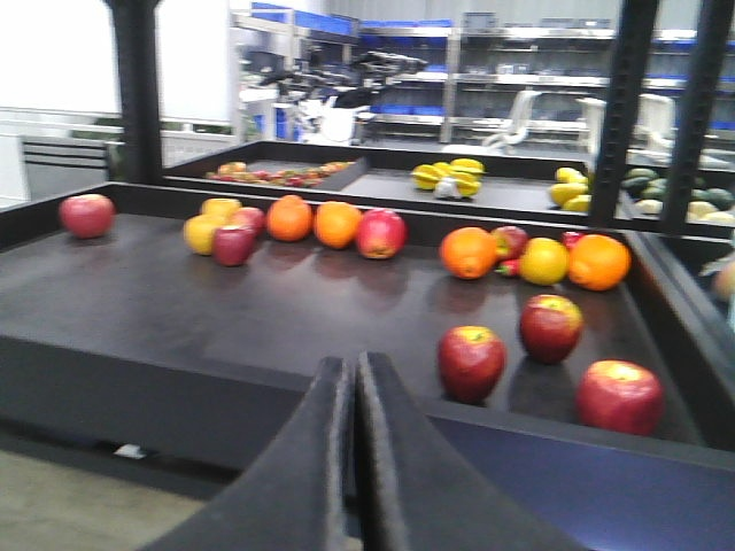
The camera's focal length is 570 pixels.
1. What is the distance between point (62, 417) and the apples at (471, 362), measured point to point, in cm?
Approximately 44.4 cm.
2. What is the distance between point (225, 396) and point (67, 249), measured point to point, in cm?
Approximately 68.9 cm.
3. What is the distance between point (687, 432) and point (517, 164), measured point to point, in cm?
Approximately 136.3 cm.
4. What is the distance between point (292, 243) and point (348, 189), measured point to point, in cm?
Approximately 51.4 cm.
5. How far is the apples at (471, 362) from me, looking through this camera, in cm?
Approximately 60.0 cm.
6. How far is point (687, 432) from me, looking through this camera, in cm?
Approximately 60.1 cm.
